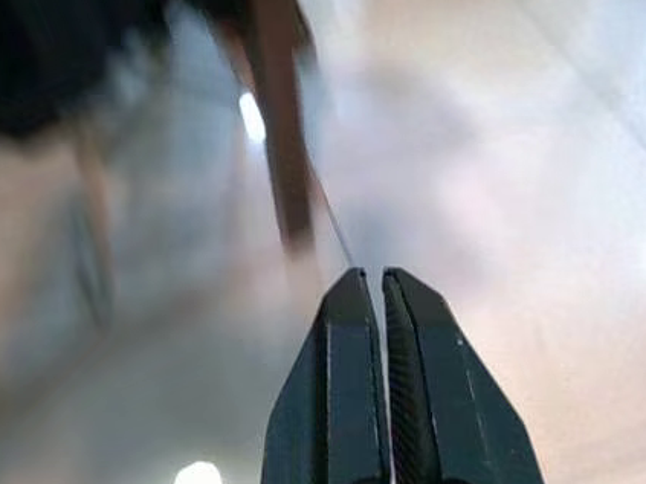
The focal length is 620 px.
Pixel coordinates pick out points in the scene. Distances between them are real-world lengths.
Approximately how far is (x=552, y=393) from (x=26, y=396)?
66.1 cm

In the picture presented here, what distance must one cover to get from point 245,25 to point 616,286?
58.8cm

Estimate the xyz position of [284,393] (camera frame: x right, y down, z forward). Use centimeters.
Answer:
(-0.5, 1.9, 7.9)

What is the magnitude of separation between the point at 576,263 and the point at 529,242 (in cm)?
6.7

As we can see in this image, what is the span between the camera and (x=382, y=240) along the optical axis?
2.865ft

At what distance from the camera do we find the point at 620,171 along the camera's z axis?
0.92 meters

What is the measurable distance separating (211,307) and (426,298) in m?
0.77

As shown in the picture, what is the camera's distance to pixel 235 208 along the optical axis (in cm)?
92.3

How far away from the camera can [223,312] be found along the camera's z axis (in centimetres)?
83.4

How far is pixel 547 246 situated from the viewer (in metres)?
0.86

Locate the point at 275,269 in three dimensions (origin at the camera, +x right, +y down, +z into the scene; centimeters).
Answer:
(-6.6, 3.8, 86.1)

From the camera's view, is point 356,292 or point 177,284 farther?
point 177,284

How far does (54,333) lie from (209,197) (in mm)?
288

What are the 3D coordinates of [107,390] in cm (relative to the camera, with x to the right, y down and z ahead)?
(-27.6, 18.9, 80.0)

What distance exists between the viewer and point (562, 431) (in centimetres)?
73.3

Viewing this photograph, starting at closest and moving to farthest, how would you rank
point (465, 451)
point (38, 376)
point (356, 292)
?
point (465, 451) < point (356, 292) < point (38, 376)

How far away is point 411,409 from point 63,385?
828 millimetres

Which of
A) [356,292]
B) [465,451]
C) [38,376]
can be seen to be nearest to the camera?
[465,451]

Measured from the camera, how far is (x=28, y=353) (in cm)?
83.0

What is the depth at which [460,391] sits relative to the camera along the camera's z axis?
0.250ft

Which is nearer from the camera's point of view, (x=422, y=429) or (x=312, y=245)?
(x=422, y=429)

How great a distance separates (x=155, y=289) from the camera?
0.86m

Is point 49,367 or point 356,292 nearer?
point 356,292
